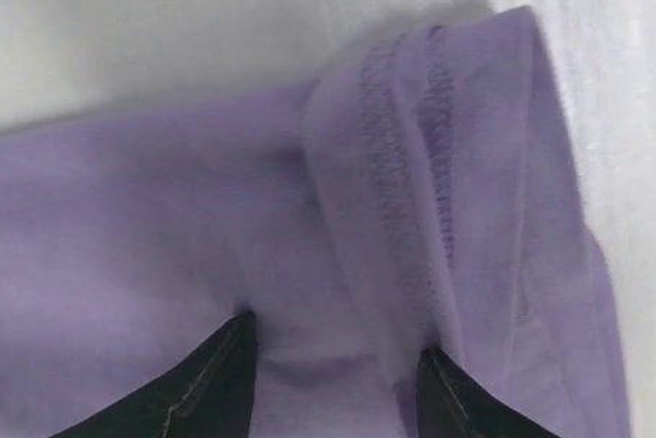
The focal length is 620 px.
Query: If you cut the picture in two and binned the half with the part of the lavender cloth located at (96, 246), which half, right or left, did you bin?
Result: Left
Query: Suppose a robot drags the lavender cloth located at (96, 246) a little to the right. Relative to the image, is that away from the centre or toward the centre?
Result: Toward the centre
